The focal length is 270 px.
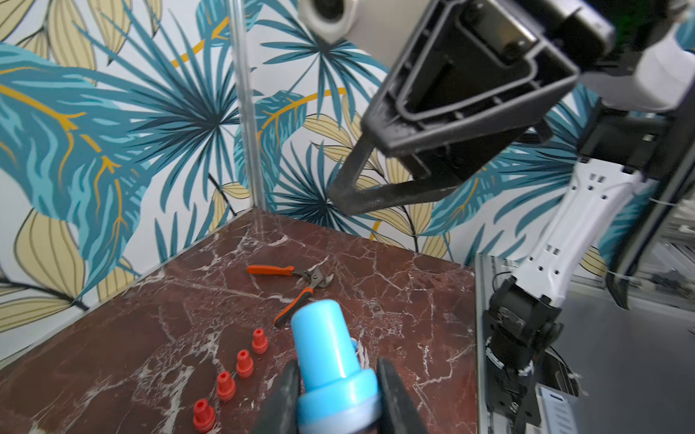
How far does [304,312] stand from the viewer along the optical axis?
8.9 centimetres

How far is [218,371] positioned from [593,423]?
57.7 cm

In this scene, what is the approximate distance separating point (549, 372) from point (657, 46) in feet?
1.57

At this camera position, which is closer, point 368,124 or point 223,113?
point 368,124

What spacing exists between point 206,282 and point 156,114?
0.38m

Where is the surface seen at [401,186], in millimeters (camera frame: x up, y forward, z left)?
(15, 143, -28)

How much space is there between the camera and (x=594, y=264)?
68.3 cm

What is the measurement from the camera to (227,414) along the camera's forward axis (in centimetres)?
38.8

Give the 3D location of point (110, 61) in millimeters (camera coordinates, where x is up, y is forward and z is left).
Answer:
(284, 511, 463)

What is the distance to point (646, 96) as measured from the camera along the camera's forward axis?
0.24 metres

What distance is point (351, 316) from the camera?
1.830 feet

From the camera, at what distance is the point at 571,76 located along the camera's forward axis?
0.10 meters

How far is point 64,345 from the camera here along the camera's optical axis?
45.6 cm

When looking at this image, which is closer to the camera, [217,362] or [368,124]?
[368,124]

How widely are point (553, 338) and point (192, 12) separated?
37.47 inches

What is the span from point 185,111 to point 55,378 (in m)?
0.56

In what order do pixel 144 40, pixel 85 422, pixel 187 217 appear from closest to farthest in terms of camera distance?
pixel 85 422 → pixel 144 40 → pixel 187 217

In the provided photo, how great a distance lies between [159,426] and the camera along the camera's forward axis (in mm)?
368

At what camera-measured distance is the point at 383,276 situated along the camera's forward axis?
0.67 m

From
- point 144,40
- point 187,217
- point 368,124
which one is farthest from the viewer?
point 187,217

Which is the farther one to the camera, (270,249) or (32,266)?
(270,249)

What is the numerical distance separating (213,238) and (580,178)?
2.635ft

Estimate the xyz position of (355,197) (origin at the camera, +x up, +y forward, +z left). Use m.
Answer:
(0.009, 0.132, -0.004)
